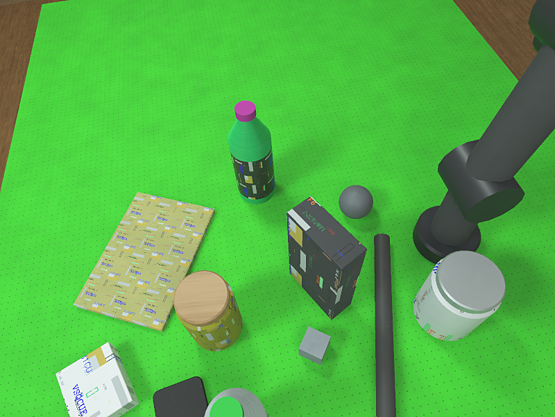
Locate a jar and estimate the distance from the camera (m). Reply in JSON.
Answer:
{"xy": [459, 295], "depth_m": 0.480}

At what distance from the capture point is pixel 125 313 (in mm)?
605

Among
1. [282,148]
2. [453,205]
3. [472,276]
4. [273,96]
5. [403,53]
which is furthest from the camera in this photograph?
[403,53]

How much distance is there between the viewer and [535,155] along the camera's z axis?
0.75 meters

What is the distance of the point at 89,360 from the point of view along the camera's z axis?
55.2 centimetres

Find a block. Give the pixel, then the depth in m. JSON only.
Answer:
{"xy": [314, 345], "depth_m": 0.544}

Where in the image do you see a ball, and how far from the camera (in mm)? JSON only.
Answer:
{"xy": [356, 201], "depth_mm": 646}

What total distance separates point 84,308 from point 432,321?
1.678 feet

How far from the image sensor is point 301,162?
2.501 feet

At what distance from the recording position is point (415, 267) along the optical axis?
63.5 cm

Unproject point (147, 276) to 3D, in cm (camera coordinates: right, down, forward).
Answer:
(-20.5, 10.8, 63.6)

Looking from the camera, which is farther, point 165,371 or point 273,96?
point 273,96

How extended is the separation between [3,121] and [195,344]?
180.4 centimetres

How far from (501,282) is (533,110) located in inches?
8.13

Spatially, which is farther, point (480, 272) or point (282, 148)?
point (282, 148)

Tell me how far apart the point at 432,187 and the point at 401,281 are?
0.20m

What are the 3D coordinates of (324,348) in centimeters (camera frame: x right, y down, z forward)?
(6.3, 18.8, 54.2)

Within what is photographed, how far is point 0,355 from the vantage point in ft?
1.94

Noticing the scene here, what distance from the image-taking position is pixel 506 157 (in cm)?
45.0

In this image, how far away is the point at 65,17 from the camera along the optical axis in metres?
1.07
